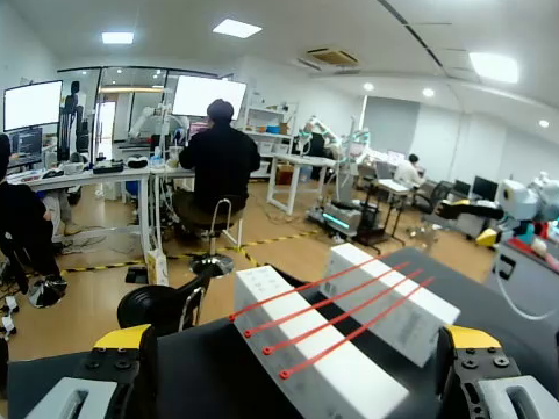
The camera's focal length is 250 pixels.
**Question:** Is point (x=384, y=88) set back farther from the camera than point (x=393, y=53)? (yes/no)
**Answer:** yes

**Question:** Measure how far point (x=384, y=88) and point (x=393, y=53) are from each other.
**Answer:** 2.0 meters

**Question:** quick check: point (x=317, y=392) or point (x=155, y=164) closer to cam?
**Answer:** point (x=317, y=392)

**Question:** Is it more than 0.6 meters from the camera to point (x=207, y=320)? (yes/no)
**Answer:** yes

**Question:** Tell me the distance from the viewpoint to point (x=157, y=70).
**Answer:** 4.6 meters

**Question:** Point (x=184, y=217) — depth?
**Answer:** 1.7 meters

